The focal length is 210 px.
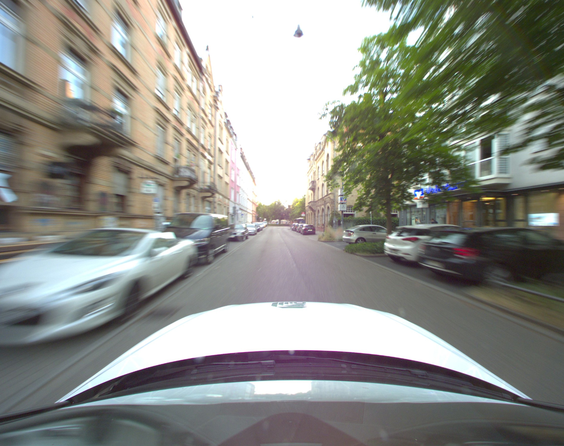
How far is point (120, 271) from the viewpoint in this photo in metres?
3.20

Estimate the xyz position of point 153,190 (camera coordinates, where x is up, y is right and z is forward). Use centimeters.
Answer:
(165, -711, 1132)

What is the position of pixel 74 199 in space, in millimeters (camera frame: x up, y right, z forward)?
(862, -8180, 8171)

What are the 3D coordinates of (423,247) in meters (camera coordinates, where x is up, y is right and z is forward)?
(-0.77, 4.17, 6.41)

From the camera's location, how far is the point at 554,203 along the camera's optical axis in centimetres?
948

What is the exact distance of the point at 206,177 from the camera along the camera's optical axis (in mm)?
22506

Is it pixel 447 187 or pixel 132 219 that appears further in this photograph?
pixel 132 219

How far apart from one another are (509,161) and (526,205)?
2.53 meters

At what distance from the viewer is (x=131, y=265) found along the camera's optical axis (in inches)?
135

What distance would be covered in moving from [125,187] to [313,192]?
3387 centimetres

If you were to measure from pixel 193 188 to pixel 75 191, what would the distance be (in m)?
8.23

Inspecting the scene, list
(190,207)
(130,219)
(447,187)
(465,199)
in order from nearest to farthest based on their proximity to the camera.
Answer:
(447,187), (130,219), (465,199), (190,207)

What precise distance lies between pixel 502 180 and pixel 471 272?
34.2 ft

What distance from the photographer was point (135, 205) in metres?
10.9

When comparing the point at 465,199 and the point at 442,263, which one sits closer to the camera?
the point at 442,263

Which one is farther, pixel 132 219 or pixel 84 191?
pixel 132 219

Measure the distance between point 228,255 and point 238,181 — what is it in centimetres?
3316

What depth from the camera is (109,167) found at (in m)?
9.19

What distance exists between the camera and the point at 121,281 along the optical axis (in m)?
3.12

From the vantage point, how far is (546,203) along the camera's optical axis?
33.2 ft

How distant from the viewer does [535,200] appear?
10.5m

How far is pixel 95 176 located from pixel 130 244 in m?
5.77

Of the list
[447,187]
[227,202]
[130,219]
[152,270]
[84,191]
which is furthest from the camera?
[227,202]
